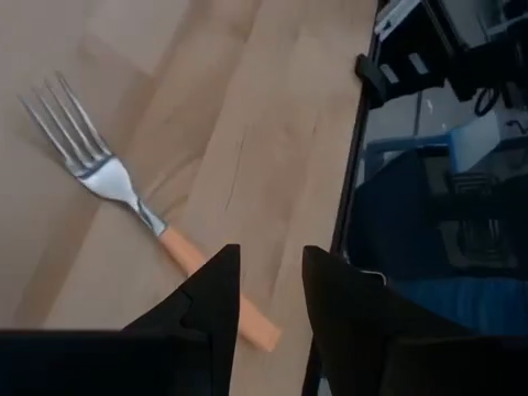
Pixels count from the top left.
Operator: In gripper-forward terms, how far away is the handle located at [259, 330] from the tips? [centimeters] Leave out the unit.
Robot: 9.7
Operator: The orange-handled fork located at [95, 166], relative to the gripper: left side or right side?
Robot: left
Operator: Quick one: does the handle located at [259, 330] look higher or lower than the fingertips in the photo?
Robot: lower
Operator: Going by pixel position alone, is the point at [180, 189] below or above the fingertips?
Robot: above
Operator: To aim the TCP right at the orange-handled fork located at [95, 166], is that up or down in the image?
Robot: up
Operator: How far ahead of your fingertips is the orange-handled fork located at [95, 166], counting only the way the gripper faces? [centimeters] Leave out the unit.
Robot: 7.8
